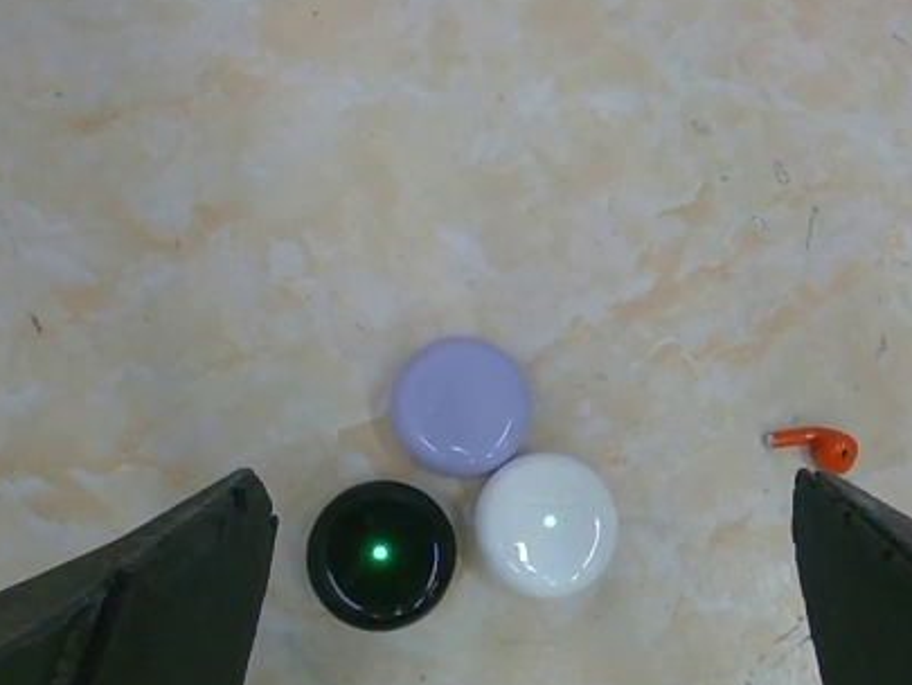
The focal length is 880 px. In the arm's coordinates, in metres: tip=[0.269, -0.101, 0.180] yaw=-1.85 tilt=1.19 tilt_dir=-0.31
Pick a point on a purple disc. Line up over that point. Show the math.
Purple disc: pixel (460, 408)
Where the gripper would land: (501, 579)
Error right in the image: about -0.015 m
Error up in the image: about 0.056 m
Image right, in the arm's axes = (cos(yaw), sin(yaw)) = (cos(-1.85), sin(-1.85)) = (-0.276, -0.961)
Image up, in the arm's axes = (-sin(yaw), cos(yaw)) = (0.961, -0.276)
Move = error right * image right + error up * image up = -0.015 * (-0.276, -0.961) + 0.056 * (0.961, -0.276) = (0.058, -0.001) m
New position = tip + move = (0.269, -0.101) + (0.058, -0.001) = (0.327, -0.102) m
Length of the move = sqrt(0.058^2 + (-0.001)^2) = 0.058 m
Lined up before moving (within 0.02 m)? 0.058 >= 0.02, so no
